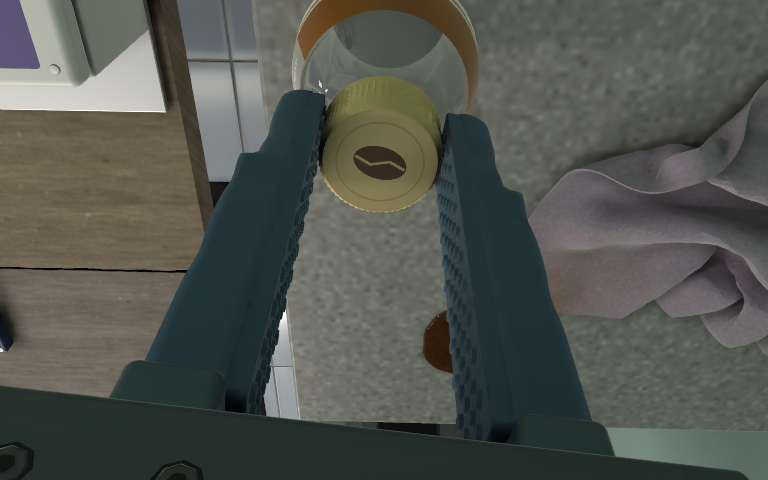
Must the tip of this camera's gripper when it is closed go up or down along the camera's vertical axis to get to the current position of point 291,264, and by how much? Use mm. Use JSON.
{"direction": "down", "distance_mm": 33}

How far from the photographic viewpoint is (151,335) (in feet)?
1.63

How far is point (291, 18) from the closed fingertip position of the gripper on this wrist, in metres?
0.17

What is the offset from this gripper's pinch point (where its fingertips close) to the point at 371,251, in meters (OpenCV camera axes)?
(-0.007, 0.036, 0.227)

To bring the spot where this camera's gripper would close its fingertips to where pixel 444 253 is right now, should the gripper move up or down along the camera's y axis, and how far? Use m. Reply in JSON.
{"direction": "down", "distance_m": 0.032}

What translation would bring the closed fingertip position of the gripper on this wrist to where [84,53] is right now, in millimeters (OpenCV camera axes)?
(-134, -55, 112)

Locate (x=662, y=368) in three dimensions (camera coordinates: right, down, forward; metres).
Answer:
(0.201, 0.093, 0.446)

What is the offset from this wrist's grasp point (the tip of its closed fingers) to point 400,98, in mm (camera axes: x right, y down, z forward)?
(4, -5, -18)

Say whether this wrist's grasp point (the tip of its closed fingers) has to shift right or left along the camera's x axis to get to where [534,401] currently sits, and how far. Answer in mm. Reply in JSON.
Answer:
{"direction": "right", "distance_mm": 21}

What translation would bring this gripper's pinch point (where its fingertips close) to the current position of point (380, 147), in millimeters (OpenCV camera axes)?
(0, 7, -16)

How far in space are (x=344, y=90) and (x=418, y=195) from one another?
33 mm

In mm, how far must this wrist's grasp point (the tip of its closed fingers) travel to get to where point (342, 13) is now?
39

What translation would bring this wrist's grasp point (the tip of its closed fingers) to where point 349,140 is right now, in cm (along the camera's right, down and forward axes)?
(-0.8, 0.5, -1.7)

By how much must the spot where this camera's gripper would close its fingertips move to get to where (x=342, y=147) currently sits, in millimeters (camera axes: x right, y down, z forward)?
(-10, 7, -15)

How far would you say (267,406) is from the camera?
5.572 feet

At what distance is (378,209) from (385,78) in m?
0.03

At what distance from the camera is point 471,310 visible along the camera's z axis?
4.00 inches

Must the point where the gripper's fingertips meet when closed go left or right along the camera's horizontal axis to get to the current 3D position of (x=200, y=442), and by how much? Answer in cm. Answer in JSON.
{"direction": "left", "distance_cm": 1.7}

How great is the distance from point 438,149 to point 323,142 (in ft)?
0.09

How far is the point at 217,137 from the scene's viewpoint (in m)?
1.23
